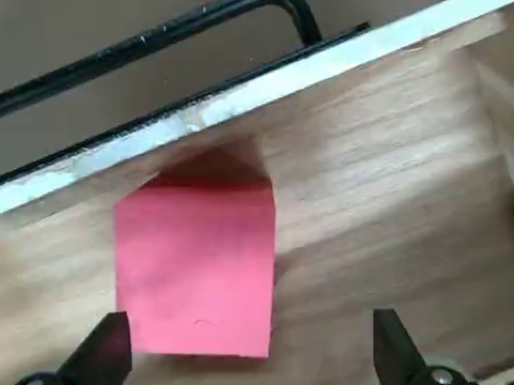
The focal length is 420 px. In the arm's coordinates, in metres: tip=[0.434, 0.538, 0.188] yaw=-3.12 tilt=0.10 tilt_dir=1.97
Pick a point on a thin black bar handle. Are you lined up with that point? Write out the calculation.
Thin black bar handle: pixel (139, 49)
Where the gripper would land: (255, 304)
Error right in the image ≈ -0.044 m
Error up in the image ≈ 0.098 m
Image right, in the arm's axes = (cos(yaw), sin(yaw)) = (cos(-3.12), sin(-3.12)) = (-1.000, -0.022)
Image up, in the arm's axes = (-sin(yaw), cos(yaw)) = (0.022, -1.000)
Move = error right · image right + error up · image up = -0.044 · (-1.000, -0.022) + 0.098 · (0.022, -1.000) = (0.046, -0.097) m
Target = tip + move = (0.434, 0.538) + (0.046, -0.097) = (0.480, 0.441) m
Distance to move = √(0.046² + (-0.097)²) = 0.107 m
Lined up (within 0.02 m)? 0.107 ≥ 0.02, so no
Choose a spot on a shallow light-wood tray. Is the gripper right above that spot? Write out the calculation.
Shallow light-wood tray: pixel (394, 178)
Where the gripper would land: (255, 304)
Error right in the image ≈ 0.070 m
Error up in the image ≈ 0.037 m
Image right, in the arm's axes = (cos(yaw), sin(yaw)) = (cos(-3.12), sin(-3.12)) = (-1.000, -0.022)
Image up, in the arm's axes = (-sin(yaw), cos(yaw)) = (0.022, -1.000)
Move = error right · image right + error up · image up = 0.070 · (-1.000, -0.022) + 0.037 · (0.022, -1.000) = (-0.069, -0.039) m
Target = tip + move = (0.434, 0.538) + (-0.069, -0.039) = (0.365, 0.499) m
Distance to move = √((-0.069)² + (-0.039)²) = 0.079 m
Lined up (within 0.02 m)? 0.079 ≥ 0.02, so no
